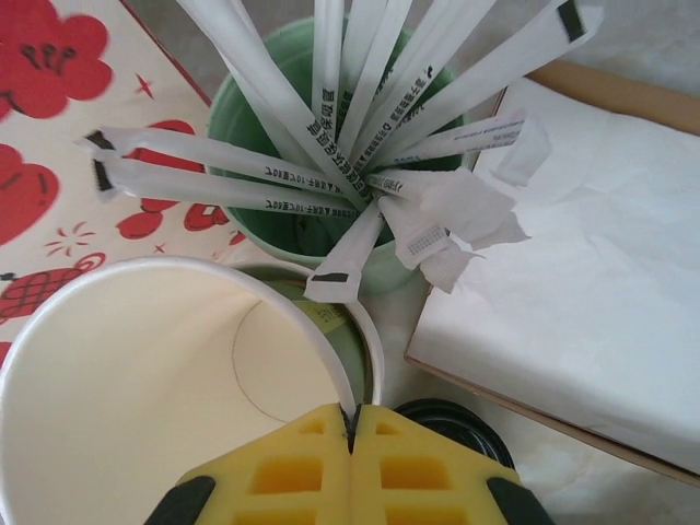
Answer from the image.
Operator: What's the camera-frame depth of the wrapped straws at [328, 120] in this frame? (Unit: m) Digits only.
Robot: 0.206
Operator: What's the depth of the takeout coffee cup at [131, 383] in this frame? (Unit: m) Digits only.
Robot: 0.132
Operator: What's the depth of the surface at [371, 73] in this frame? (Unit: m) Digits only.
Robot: 0.183
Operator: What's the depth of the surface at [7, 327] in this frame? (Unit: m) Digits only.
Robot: 0.214
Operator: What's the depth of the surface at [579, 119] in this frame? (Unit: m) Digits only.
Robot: 0.285
